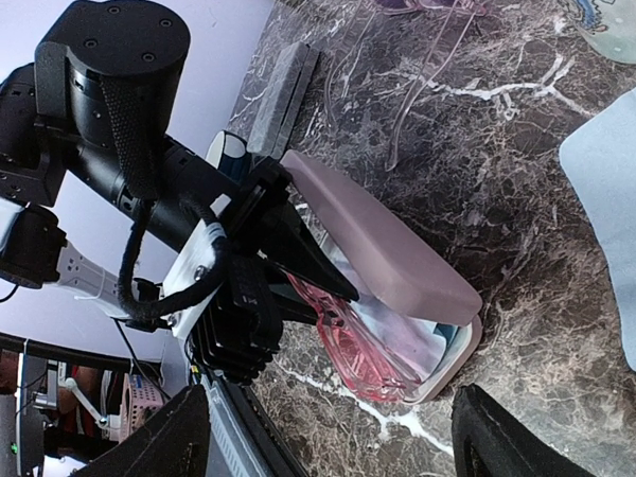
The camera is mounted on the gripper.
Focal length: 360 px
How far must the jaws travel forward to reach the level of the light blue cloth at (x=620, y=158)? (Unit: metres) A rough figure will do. Around 0.07 metres forward.
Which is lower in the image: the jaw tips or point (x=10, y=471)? In the image, point (x=10, y=471) appears lower than the jaw tips.
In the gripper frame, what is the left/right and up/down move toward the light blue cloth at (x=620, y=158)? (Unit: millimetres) Shift 140 millimetres right and 57 millimetres up.
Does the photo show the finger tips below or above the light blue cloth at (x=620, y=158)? The finger tips appear below the light blue cloth at (x=620, y=158) in the photo.
